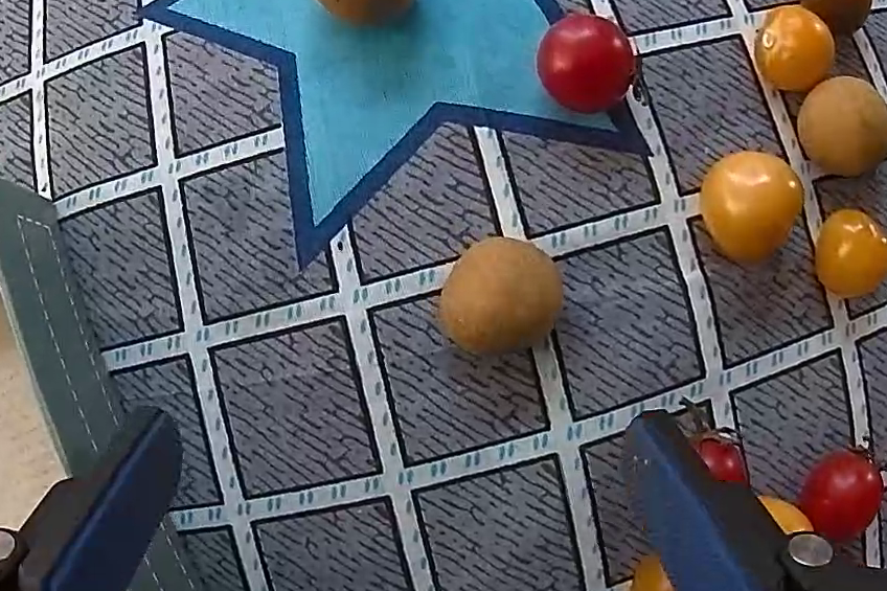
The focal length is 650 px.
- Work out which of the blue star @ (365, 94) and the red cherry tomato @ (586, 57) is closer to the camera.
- the red cherry tomato
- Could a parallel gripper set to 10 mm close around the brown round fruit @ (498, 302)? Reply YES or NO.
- NO
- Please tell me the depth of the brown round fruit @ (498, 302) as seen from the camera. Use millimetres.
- 127 mm
